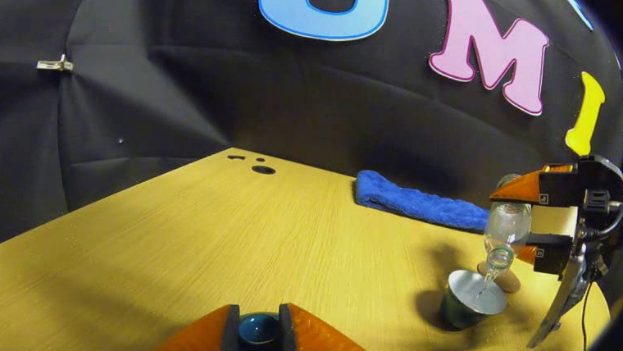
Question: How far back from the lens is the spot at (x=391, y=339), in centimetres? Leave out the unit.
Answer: 18.1

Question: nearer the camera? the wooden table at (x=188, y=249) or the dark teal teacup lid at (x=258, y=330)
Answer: dark teal teacup lid

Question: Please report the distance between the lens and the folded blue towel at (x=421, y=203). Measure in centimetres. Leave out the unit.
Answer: 55.7

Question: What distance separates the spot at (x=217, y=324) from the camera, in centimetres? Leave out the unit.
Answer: 10.0

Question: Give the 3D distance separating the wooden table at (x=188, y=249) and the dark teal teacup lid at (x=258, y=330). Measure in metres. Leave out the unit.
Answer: 0.163

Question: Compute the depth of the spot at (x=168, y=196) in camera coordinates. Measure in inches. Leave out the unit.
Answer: 13.5

